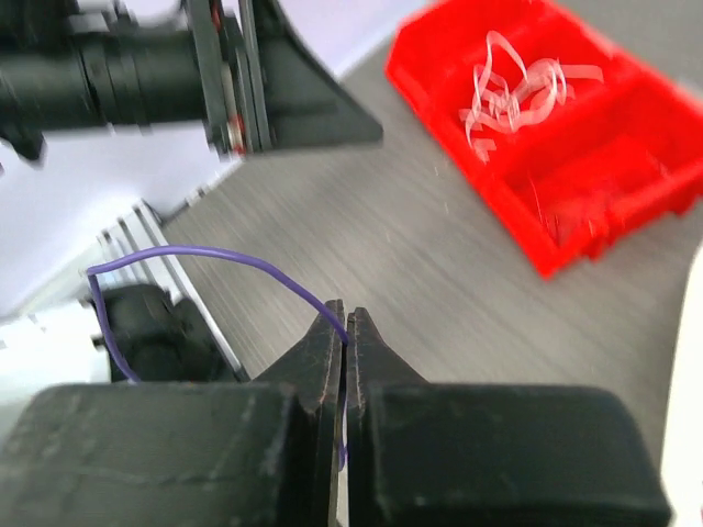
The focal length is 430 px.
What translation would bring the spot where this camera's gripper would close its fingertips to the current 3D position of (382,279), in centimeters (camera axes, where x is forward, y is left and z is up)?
(31.6, -3.5, 0.0)

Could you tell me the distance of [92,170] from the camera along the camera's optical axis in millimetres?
585

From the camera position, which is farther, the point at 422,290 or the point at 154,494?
the point at 422,290

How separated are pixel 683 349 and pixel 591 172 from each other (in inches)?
10.30

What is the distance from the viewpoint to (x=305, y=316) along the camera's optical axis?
475mm

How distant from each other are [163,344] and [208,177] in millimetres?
383

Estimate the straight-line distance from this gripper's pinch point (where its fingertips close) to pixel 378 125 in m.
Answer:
0.15

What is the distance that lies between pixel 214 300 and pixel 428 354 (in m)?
0.27

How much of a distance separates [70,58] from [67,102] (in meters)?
0.02

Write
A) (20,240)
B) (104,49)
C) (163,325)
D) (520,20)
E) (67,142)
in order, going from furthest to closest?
(20,240) → (67,142) → (520,20) → (163,325) → (104,49)

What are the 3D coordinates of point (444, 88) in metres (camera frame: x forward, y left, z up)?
(0.465, -0.099, 0.190)

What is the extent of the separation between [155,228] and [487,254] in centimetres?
46.1

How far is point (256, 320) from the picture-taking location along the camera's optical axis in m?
0.49

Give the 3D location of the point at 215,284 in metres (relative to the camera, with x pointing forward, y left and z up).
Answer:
(0.536, 0.171, -0.027)

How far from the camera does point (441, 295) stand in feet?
1.43

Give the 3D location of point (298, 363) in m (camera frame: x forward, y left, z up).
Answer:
(0.091, 0.012, -0.021)

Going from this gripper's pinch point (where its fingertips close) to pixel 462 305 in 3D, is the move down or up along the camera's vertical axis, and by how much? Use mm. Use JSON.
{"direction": "down", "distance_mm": 24}

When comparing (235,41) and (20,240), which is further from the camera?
(20,240)

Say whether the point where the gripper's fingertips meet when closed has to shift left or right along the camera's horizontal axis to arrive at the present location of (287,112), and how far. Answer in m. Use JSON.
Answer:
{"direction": "left", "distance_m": 0.034}

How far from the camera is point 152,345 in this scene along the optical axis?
14.59 inches

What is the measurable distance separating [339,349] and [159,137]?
61.2 centimetres

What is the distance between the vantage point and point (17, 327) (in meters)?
0.33

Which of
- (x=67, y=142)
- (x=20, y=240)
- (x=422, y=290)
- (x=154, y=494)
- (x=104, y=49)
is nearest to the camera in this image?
(x=154, y=494)

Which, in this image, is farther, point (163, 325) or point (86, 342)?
point (163, 325)

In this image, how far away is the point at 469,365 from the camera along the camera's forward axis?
0.40 m

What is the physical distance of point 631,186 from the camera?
42.2 cm

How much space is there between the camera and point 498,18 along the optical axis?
1.730 ft
